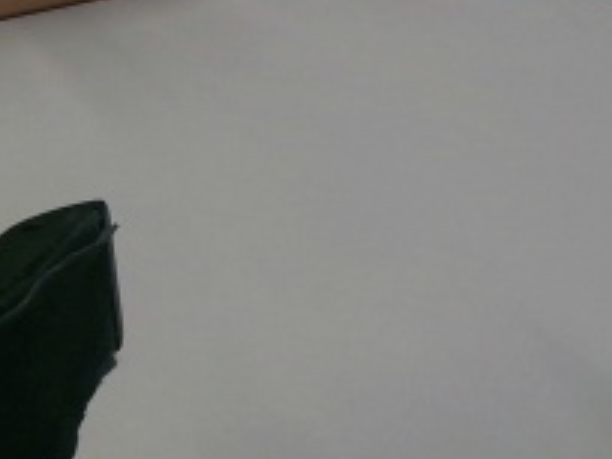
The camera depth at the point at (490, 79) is thirty-three centimetres.
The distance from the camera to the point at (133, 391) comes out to nineteen centimetres.
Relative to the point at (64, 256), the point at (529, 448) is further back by nine centimetres.
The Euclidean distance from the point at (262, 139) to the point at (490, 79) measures thirteen centimetres.
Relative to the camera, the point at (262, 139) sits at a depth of thirty centimetres.
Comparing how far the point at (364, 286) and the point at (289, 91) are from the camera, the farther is the point at (289, 91).
